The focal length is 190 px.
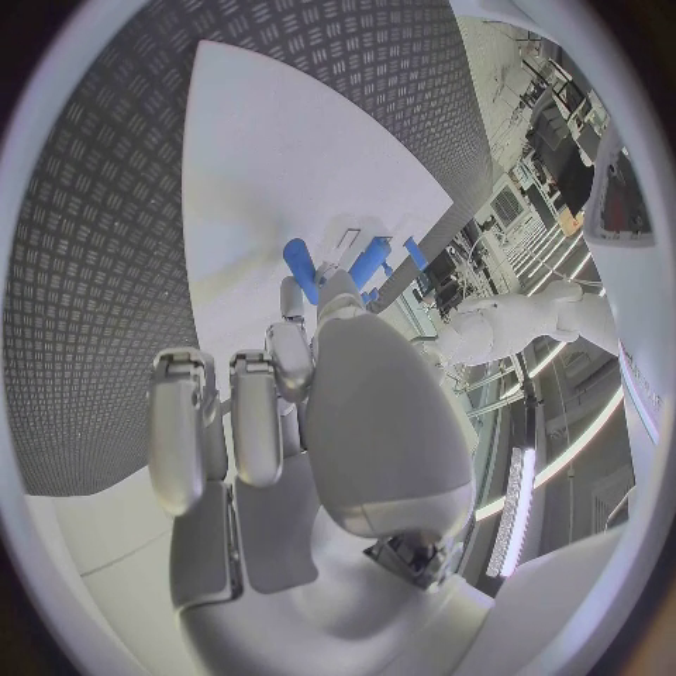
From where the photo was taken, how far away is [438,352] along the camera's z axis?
347 millimetres

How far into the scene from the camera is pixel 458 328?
326 mm

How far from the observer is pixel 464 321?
1.057 feet
